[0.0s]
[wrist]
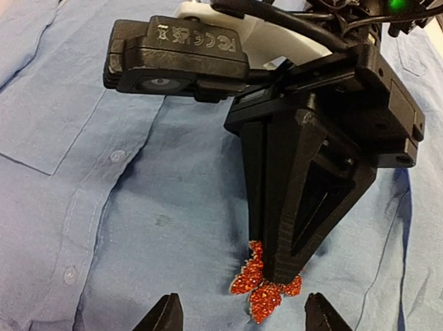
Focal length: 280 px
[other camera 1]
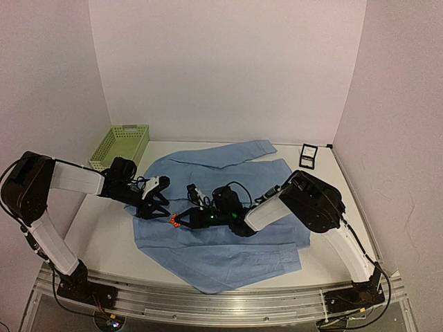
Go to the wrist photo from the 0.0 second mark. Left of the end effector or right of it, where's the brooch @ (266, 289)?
Pretty sure it's right.
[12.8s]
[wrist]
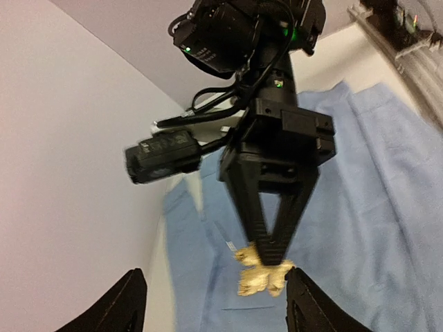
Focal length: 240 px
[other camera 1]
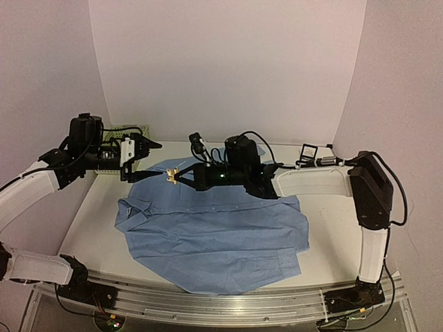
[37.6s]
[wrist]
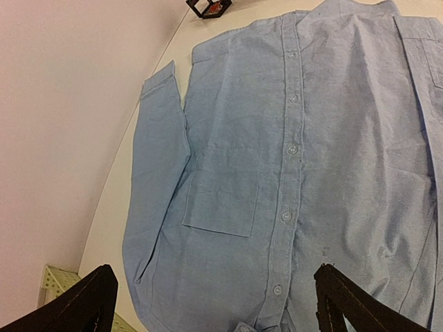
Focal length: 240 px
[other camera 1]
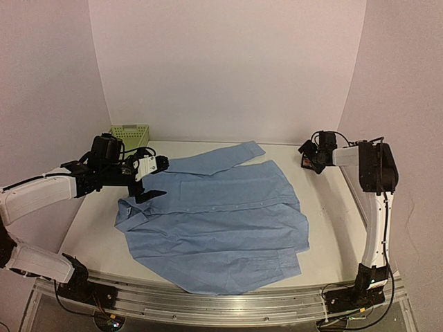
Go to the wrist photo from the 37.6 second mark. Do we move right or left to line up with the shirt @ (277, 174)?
The shirt @ (277, 174)? right.
